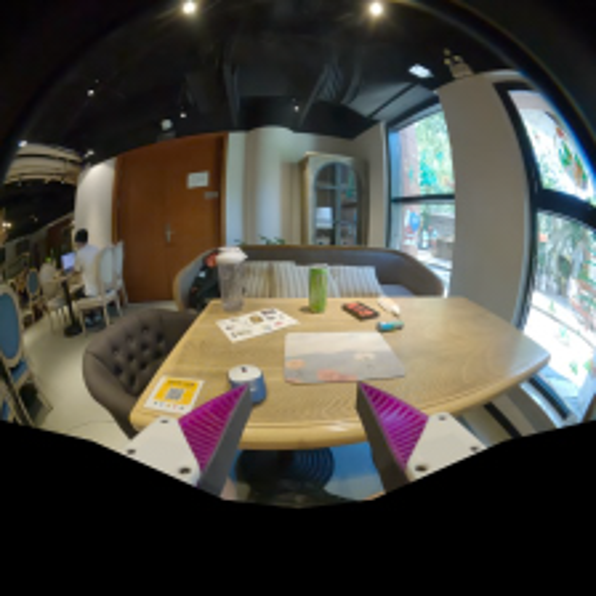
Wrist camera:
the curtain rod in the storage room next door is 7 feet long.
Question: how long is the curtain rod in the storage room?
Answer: the curtain rod is 7 feet long.

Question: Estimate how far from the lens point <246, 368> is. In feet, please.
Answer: Looks like 1.4 ft.

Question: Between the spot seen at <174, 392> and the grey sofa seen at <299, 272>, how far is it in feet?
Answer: Somewhere around 4.4 ft.

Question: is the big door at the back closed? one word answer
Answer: yes

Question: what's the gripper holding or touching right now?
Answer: the gripper isn't holding anything, its jaws are open and empty.

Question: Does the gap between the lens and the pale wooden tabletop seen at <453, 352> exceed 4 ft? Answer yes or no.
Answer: No.

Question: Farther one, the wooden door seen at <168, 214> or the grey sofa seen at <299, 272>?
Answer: The wooden door is the more distant one.

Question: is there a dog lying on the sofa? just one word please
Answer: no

